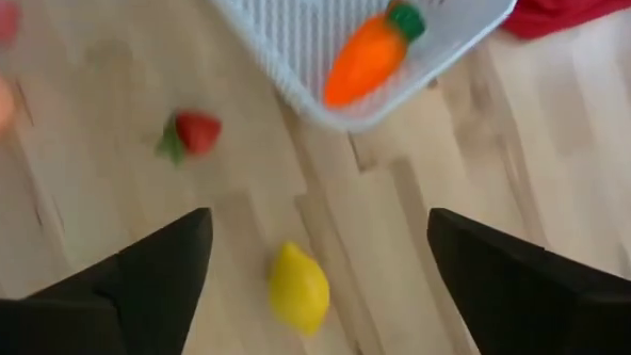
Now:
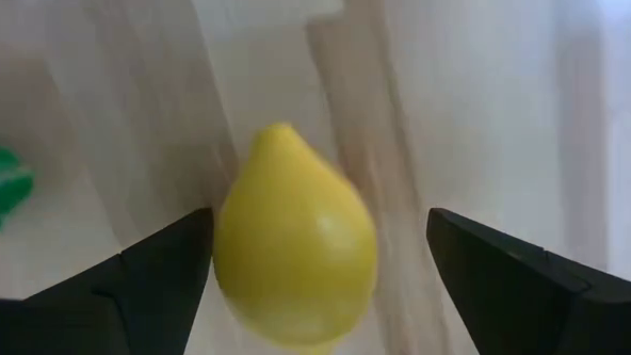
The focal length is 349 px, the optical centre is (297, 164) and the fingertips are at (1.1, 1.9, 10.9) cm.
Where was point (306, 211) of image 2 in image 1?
[301, 276]
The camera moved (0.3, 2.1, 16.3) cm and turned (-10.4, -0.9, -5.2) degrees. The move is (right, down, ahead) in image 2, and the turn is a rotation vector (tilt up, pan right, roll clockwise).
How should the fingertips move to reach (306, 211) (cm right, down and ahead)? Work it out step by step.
Same point in image 1: (301, 276)
Lens distortion: small
Without the rotation = (301, 276) rotated by (10.4, 0.9, 5.2) degrees = (299, 210)
Shift in x = 299 - 306 = -7 px, too small to triangulate
Depth ≈ 8.8 cm
Right of the camera = (x - centre x) * depth / focal length = (306 - 297) * 8.8 / 349 = 0.2 cm
Down from the camera = (y - centre y) * depth / focal length = (211 - 164) * 8.8 / 349 = 1.2 cm
From the fingertips = (right, down, depth) - fingertips = (0.2, 1.2, 8.8) - (1.1, 1.9, 10.9) = (-0.9, -0.7, -2.1) cm
If I closed now, would that point be between the fingertips? maybe
